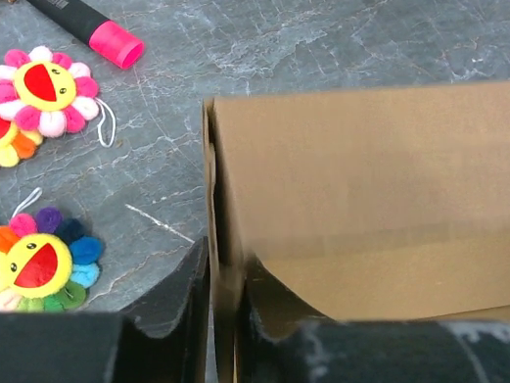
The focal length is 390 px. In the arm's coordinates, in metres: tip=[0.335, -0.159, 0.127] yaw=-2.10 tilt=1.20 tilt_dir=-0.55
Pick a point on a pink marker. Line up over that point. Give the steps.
Pink marker: at (99, 31)
Spot straight below the gripper: (214, 280)
Gap right in the picture ≈ -0.086 m
Gap up in the picture ≈ 0.179 m
Picture right, in the arm's axes = (cos(yaw), sin(yaw)) = (cos(-2.10), sin(-2.10)) = (-0.505, -0.863)
Picture up, in the arm's axes = (-sin(yaw), cos(yaw)) = (0.863, -0.505)
Move = gap right × picture right + gap up × picture up = -0.086 × (-0.505, -0.863) + 0.179 × (0.863, -0.505) = (0.198, -0.016) m
Target = tip + move = (0.335, -0.159) + (0.198, -0.016) = (0.533, -0.175) m
Length of the move = √(0.198² + (-0.016)²) = 0.199 m
Already lined up (within 0.02 m)? 0.199 ≥ 0.02, so no
